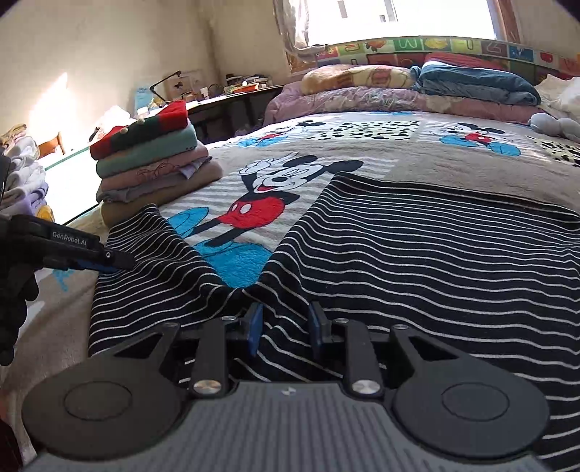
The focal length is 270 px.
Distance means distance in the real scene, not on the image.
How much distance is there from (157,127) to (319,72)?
1.166m

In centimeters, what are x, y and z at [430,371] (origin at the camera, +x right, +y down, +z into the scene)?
(3.7, 3.3, 5.7)

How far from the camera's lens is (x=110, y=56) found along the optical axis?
3.865ft

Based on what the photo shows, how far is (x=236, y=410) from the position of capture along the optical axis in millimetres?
50

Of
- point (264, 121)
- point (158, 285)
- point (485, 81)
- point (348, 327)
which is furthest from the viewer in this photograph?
point (264, 121)

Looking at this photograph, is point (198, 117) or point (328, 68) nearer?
point (328, 68)

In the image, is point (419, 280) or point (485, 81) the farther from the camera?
point (485, 81)

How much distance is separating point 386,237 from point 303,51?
1.655m

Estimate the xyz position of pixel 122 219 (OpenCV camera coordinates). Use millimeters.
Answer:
(-284, -45, 406)

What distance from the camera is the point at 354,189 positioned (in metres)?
0.294

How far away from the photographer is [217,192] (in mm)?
419

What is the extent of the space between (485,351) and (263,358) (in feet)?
0.382

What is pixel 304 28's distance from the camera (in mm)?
1282

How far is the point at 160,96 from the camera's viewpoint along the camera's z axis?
1497 millimetres

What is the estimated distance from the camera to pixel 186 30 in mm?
1578

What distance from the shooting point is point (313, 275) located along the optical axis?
0.604ft

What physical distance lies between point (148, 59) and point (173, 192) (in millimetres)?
1771

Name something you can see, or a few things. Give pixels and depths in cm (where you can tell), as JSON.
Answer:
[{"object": "Mickey Mouse blanket", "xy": [363, 153], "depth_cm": 43.7}, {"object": "cluttered desk", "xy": [225, 91]}]
